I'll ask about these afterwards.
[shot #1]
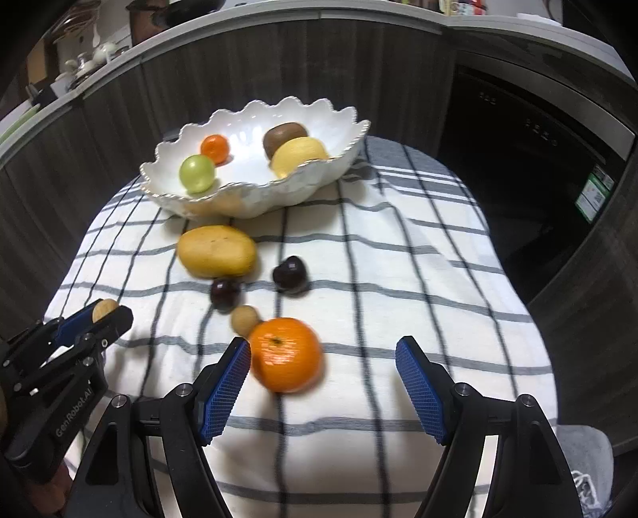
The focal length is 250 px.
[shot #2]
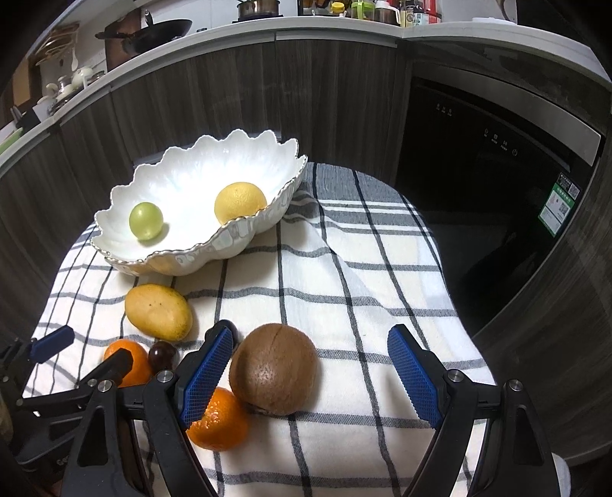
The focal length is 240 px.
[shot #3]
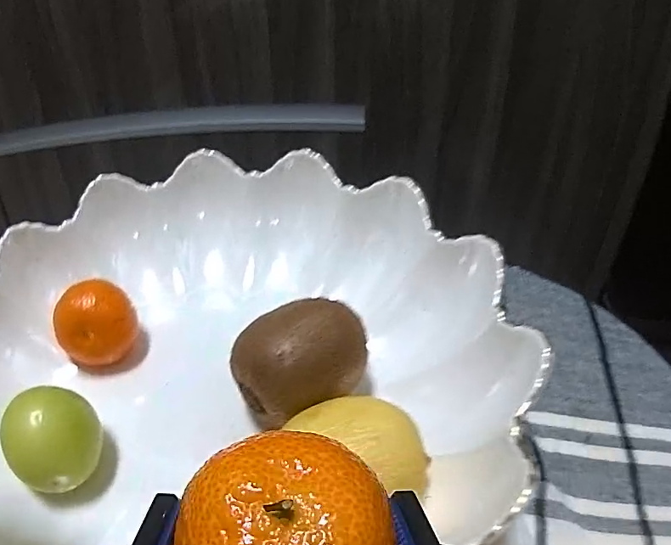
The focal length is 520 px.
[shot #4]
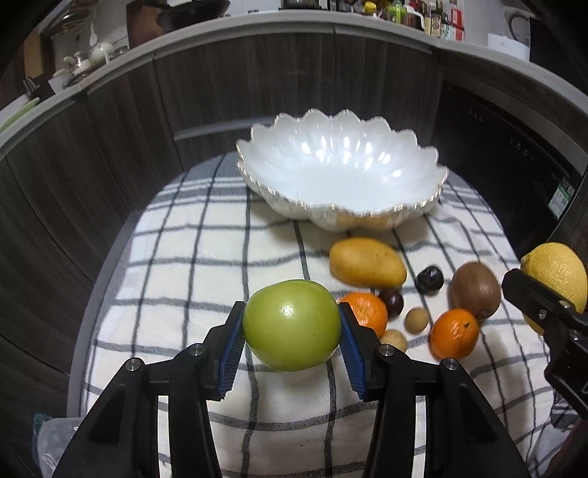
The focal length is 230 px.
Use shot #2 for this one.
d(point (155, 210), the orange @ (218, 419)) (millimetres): 245
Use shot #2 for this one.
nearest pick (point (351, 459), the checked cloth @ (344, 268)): point (351, 459)
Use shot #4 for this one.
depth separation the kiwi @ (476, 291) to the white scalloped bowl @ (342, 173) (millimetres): 176
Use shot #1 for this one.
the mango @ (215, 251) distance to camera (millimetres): 182
